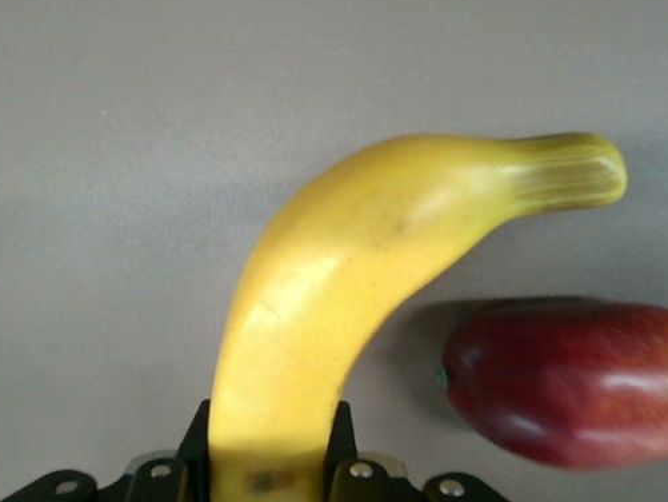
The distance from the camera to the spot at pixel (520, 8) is 9.0 inches.
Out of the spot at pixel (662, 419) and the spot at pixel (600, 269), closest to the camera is the spot at pixel (662, 419).
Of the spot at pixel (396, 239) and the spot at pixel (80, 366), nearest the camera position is the spot at pixel (396, 239).
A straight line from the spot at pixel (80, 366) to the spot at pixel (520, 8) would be 10.7 inches long.
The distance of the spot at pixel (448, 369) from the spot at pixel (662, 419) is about 3.0 inches.
